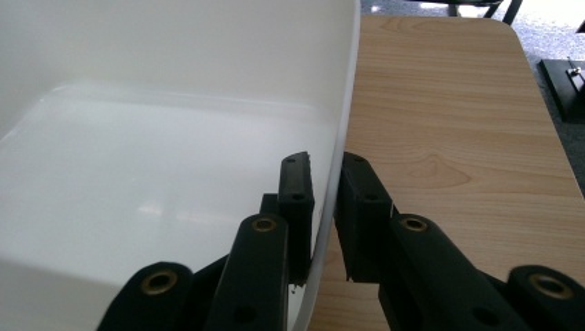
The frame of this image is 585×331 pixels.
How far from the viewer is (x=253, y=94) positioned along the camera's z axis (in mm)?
232

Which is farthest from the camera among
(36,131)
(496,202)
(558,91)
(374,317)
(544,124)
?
(558,91)

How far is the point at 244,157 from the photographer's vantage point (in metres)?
0.208

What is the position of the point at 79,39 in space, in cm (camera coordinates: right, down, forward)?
(-16.5, -9.8, 23.0)

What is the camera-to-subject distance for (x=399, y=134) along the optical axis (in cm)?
21.3

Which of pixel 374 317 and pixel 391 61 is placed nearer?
pixel 374 317

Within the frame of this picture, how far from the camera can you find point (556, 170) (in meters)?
0.188

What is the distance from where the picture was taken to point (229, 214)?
7.35 inches

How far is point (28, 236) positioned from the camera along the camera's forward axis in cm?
18.7

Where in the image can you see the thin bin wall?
[331,200]

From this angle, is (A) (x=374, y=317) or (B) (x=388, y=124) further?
(B) (x=388, y=124)

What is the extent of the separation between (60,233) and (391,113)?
23.8 cm

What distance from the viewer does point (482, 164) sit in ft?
0.637

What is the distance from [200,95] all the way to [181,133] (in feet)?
0.125

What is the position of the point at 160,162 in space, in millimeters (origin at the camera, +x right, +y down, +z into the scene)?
(-93, -2, 212)

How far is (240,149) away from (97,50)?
5.64 inches

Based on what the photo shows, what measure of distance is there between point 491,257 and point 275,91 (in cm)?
17.3

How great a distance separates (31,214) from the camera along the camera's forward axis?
7.70 inches
